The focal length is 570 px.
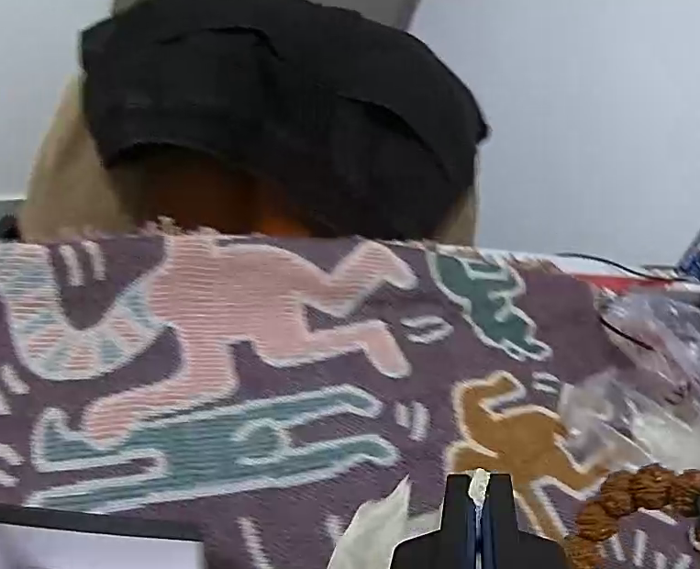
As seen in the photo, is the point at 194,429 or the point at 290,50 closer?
the point at 194,429

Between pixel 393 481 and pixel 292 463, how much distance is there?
6.2cm

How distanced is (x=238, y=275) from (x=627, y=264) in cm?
83.7

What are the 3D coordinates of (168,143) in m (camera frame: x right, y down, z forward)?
(-0.186, -0.141, 0.535)

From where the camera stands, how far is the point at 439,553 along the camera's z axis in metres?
0.09

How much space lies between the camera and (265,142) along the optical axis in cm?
60.1

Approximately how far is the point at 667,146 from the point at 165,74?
2.776 ft

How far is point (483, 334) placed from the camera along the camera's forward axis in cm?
46.0

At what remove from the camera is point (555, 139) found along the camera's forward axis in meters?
1.14

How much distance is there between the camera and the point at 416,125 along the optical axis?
1.990ft

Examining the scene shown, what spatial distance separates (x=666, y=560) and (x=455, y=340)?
0.24 meters

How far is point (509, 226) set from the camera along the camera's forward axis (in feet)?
4.18

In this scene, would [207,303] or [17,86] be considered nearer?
[207,303]

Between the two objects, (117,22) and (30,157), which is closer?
(117,22)

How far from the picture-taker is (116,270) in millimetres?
371

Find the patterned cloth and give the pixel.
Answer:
(248, 349)

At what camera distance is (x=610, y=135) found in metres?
1.01

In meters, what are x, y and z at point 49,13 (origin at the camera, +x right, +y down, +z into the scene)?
(-0.830, -0.717, 1.219)
